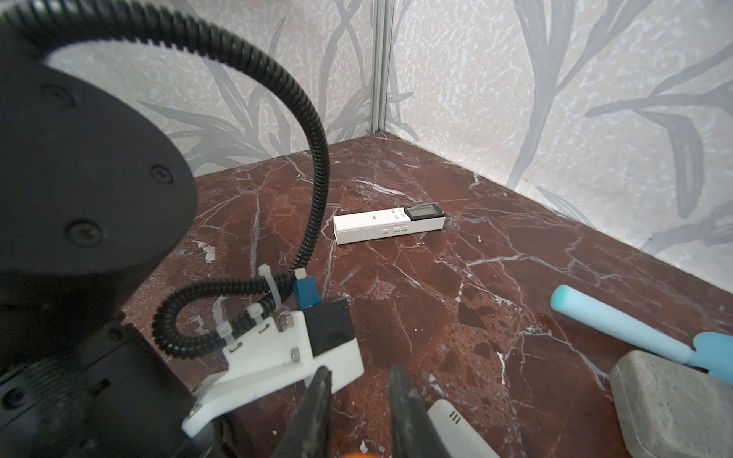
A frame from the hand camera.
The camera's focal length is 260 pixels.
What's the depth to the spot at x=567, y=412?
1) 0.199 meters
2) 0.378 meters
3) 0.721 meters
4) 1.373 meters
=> 1) 0.199 meters
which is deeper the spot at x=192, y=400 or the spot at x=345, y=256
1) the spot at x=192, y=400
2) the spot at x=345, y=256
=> 2) the spot at x=345, y=256
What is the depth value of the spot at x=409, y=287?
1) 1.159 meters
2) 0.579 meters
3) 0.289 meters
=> 3) 0.289 meters
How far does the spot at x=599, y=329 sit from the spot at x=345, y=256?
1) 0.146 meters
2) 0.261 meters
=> 2) 0.261 meters
